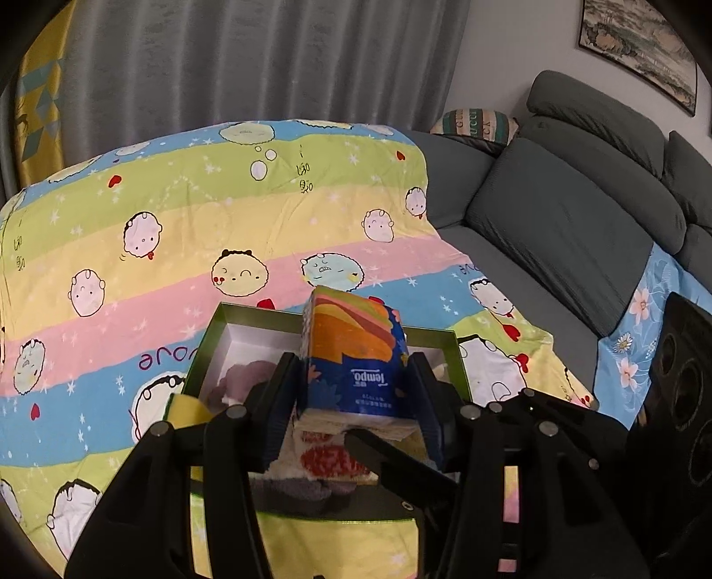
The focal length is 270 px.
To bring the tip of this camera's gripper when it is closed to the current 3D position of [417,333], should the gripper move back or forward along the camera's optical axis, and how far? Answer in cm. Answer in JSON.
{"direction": "forward", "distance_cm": 17.3}

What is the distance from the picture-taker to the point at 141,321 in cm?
30.3

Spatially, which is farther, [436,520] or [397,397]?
[397,397]

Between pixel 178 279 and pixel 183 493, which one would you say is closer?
pixel 183 493

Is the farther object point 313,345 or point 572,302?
point 572,302

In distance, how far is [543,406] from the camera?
111 millimetres

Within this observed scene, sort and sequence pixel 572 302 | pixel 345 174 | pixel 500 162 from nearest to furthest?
1. pixel 345 174
2. pixel 572 302
3. pixel 500 162

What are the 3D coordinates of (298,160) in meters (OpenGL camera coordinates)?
(-0.109, 0.245, -0.460)

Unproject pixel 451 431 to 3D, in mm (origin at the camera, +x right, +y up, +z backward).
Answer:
(29, -43, -73)

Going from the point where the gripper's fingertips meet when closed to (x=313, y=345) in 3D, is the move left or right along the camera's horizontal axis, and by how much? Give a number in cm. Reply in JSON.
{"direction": "left", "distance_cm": 1.8}

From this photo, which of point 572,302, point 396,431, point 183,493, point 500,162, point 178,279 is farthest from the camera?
point 500,162

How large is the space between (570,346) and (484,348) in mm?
285

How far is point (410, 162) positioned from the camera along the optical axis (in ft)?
1.883

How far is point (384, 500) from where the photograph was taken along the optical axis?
0.204m

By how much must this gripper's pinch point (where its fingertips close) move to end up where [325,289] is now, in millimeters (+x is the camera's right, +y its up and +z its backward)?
(-17, 36, -15)

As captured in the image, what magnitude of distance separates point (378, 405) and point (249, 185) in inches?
17.11

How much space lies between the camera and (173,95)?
1.545 ft

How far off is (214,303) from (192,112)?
62.7cm

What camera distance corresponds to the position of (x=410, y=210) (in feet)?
2.005

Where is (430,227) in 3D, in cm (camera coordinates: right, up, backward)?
(18.2, 15.9, -64.7)

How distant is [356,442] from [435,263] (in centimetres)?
49.0

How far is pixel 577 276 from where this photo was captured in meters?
0.535

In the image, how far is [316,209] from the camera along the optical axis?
0.491m

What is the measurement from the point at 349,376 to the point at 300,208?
1.405 ft

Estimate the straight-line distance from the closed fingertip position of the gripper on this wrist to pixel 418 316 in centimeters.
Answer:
30.0

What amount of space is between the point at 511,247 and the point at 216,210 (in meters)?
0.719

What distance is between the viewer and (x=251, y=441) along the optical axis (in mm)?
70
